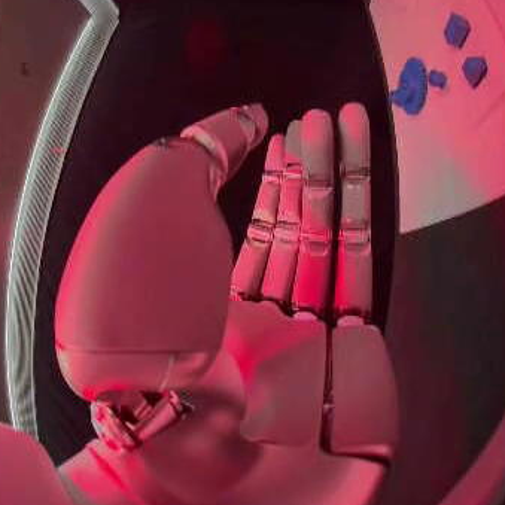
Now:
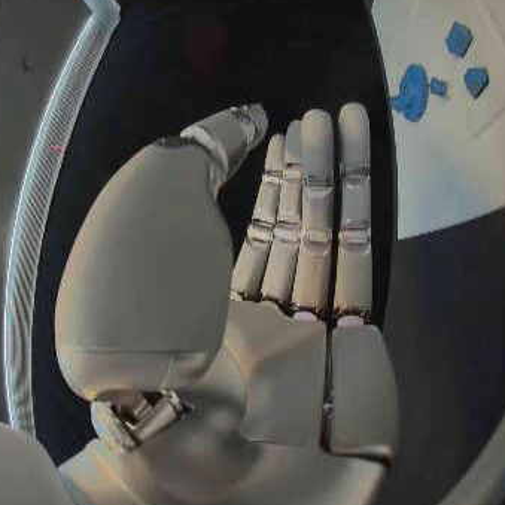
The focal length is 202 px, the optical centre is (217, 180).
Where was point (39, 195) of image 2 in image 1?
[41, 197]
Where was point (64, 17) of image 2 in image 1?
[63, 20]
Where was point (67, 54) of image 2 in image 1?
[67, 57]
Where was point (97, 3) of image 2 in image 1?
[96, 7]
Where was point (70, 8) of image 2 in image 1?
[69, 11]
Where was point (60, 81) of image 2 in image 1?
[60, 84]
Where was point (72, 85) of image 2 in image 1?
[72, 88]
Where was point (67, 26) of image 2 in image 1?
[67, 29]
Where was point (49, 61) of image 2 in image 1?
[49, 65]
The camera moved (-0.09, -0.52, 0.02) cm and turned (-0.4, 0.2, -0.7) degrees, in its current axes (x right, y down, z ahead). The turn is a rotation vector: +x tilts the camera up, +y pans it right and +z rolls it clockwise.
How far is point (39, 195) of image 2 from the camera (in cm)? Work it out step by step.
Match in image 1: (41, 197)
Lens distortion: too large to triangulate
Estimated depth: about 109.7 cm
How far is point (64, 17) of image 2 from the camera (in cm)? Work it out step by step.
Match in image 1: (63, 20)
Lens distortion: too large to triangulate
Estimated depth: about 118.1 cm
